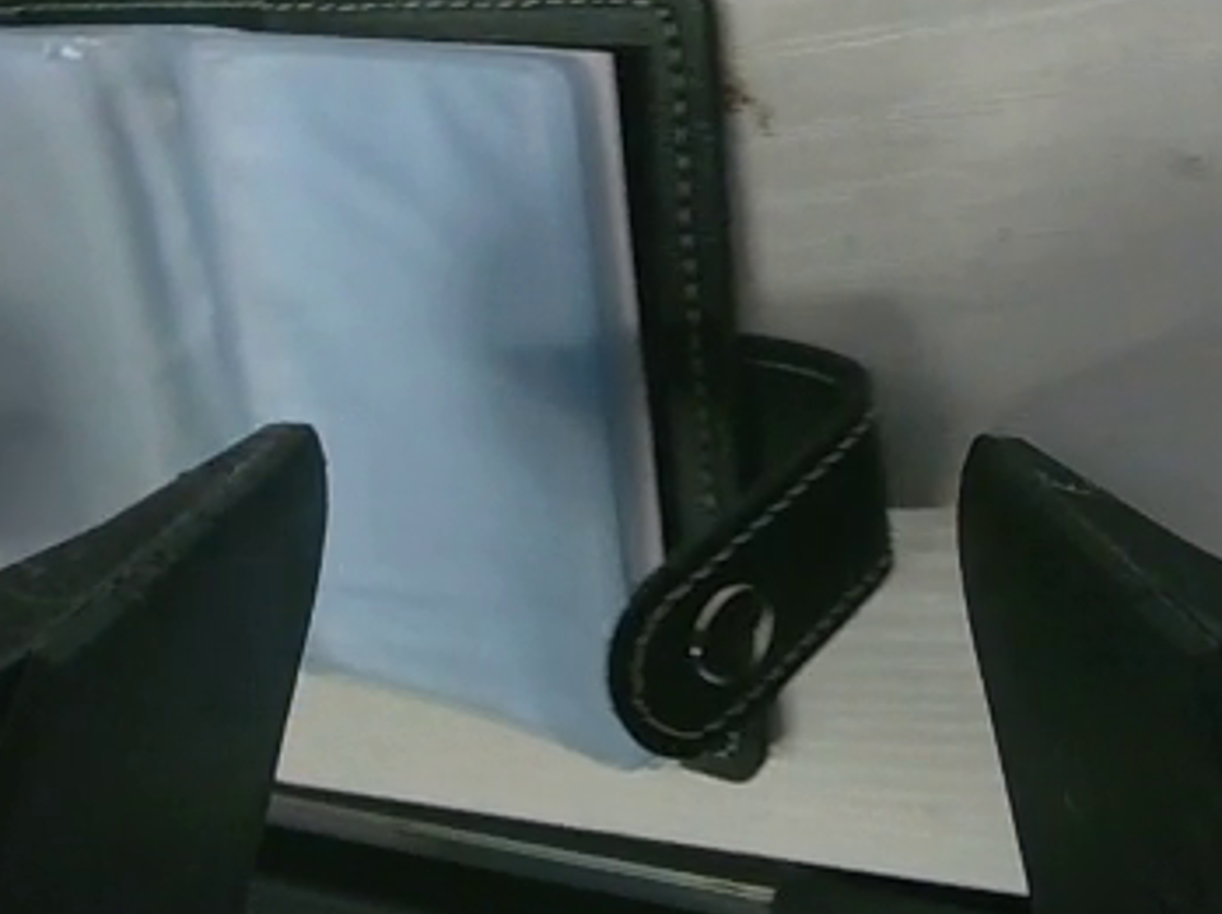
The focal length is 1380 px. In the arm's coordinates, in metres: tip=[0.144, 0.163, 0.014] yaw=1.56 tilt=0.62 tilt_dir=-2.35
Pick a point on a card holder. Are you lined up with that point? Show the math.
Card holder: pixel (782, 502)
Where the gripper would land if lowered straight down: (686, 405)
Error right in the picture ≈ 0.019 m
Error up in the picture ≈ 0.003 m
Picture right, in the arm's axes = (cos(yaw), sin(yaw)) = (cos(1.56), sin(1.56)) = (0.011, 1.000)
Picture up, in the arm's axes = (-sin(yaw), cos(yaw)) = (-1.000, 0.011)
Move = error right * picture right + error up * picture up = 0.019 * (0.011, 1.000) + 0.003 * (-1.000, 0.011) = (-0.003, 0.019) m
Goal = tip + move = (0.144, 0.163) + (-0.003, 0.019) = (0.141, 0.182) m
Length of the move = sqrt((-0.003)^2 + 0.019^2) = 0.019 m
Lined up (within 0.02 m)? 0.019 < 0.02, so yes
